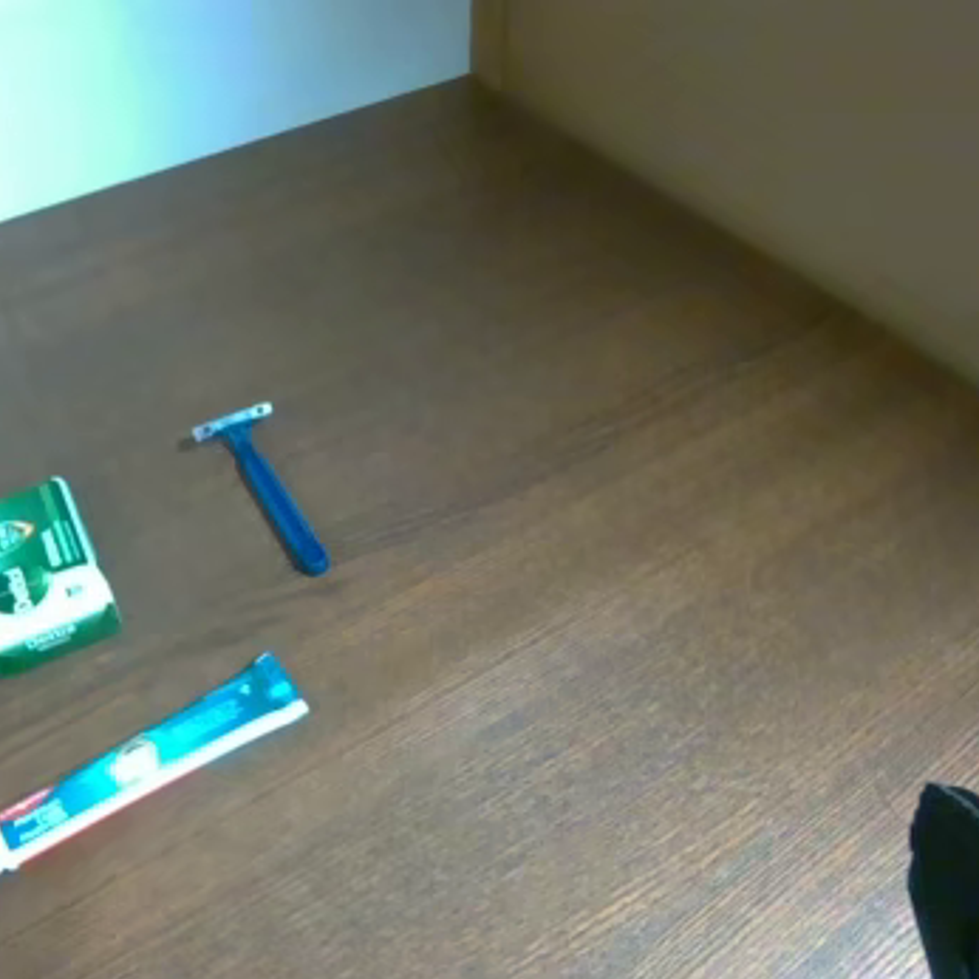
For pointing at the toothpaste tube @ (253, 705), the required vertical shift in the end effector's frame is down.
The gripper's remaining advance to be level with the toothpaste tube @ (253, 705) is 24.2 cm.
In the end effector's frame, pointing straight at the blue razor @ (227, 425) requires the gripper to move down.
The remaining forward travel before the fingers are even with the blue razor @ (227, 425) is 39.9 cm.
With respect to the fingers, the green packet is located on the left.
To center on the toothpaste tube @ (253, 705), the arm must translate left.
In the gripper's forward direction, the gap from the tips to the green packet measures 27.7 cm.
